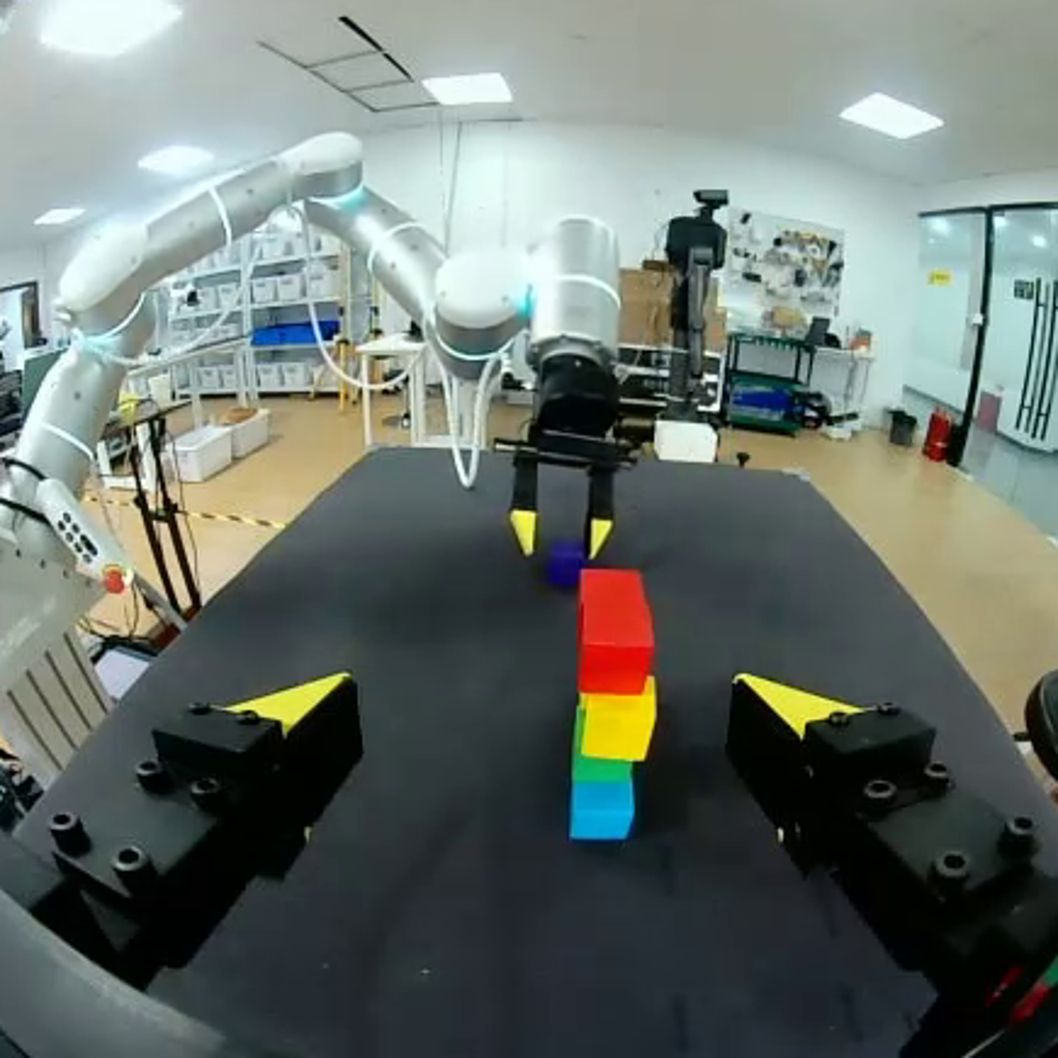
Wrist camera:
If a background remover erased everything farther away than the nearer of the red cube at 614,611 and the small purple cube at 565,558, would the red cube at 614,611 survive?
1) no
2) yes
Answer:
2)
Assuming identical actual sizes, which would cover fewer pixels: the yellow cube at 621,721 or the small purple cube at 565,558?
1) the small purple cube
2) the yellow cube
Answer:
1)
